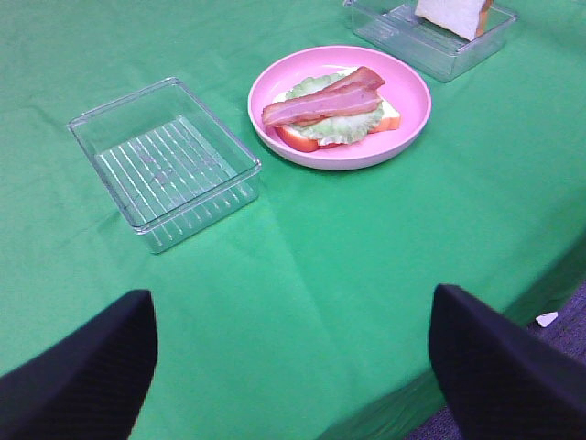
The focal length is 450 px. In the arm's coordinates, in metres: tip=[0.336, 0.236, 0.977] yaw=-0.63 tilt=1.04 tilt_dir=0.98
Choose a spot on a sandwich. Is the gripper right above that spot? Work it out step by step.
Sandwich: at (336, 109)
Going straight down, the gripper lands: below the picture
Offset right in the picture: about 0.043 m
Offset up in the picture: about 0.343 m
Picture right, in the arm's axes = (cos(yaw), sin(yaw)) = (cos(-0.63), sin(-0.63)) = (0.808, -0.589)
Picture up, in the arm's axes = (-sin(yaw), cos(yaw)) = (0.589, 0.808)
Move = offset right * picture right + offset up * picture up = 0.043 * (0.808, -0.589) + 0.343 * (0.589, 0.808) = (0.237, 0.252) m
Goal = tip + move = (0.336, 0.236) + (0.237, 0.252) = (0.573, 0.488) m
Length of the move = sqrt(0.237^2 + 0.252^2) = 0.346 m
Lined up (within 0.02 m)? 0.346 >= 0.02, so no
